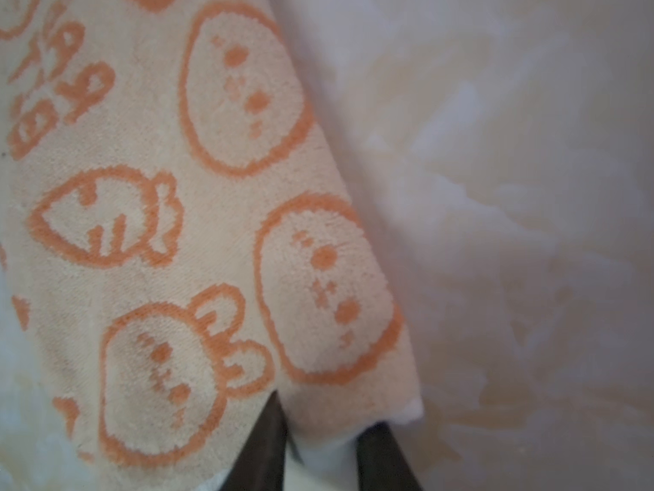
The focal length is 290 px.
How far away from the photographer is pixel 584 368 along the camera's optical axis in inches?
3.15

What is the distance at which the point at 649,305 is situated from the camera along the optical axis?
0.076 m

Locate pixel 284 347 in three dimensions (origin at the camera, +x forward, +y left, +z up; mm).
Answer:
(86, 13, -29)

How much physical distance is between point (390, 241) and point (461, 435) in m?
0.059

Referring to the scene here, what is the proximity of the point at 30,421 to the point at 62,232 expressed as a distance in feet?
0.361

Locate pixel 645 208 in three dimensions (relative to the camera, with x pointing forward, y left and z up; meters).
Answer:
(0.075, -0.081, 0.009)

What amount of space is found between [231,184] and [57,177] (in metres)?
0.077

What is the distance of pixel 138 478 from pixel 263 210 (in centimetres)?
10.4

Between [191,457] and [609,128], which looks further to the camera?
[191,457]

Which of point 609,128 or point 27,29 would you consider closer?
point 609,128

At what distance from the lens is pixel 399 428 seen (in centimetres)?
9.4

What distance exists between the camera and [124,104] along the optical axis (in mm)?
101

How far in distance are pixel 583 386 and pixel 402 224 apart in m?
0.063

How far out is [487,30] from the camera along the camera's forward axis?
8.3 centimetres

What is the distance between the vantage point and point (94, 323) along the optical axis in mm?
108

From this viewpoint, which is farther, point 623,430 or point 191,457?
point 191,457

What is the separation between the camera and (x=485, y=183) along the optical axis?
85mm

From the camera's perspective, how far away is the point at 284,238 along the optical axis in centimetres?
8.6

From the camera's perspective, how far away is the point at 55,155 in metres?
0.109

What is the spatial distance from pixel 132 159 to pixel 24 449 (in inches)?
6.49

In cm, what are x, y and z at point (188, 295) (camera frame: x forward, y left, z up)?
(9.9, 4.8, -1.6)
